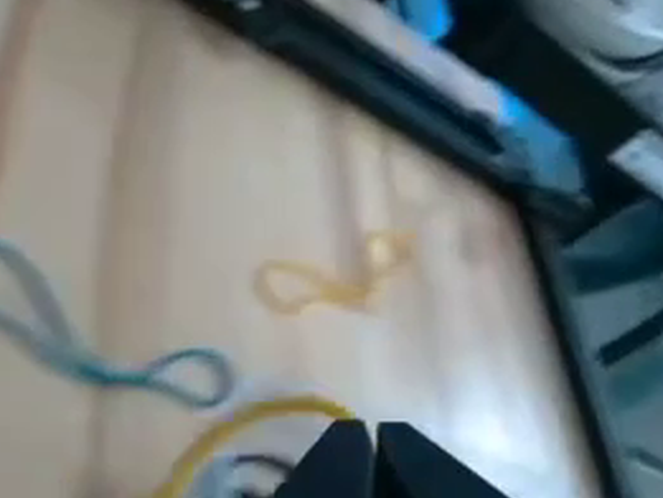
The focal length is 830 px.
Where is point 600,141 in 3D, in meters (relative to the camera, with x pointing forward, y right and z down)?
(1.289, 0.409, -0.161)

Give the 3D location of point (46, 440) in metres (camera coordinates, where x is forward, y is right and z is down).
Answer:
(0.296, -0.105, 0.071)

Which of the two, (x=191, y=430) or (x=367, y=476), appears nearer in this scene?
(x=367, y=476)

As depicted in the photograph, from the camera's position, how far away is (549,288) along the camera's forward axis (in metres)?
0.645

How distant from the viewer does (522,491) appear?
47.3 centimetres

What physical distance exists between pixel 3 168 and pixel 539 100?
99.1 cm

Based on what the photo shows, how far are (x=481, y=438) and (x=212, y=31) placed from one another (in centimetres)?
31.2

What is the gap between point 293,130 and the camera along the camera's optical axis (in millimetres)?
548

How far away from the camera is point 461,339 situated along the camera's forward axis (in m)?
0.528

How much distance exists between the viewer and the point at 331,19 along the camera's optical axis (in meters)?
0.635

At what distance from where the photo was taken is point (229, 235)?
1.441 feet

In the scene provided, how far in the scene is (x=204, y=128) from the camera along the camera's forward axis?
482 millimetres

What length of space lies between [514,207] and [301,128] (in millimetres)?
240

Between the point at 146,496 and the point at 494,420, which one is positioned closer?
the point at 146,496

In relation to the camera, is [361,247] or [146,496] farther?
[361,247]

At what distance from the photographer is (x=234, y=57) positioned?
0.555 meters

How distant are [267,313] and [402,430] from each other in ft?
1.054

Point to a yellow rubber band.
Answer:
(174, 484)
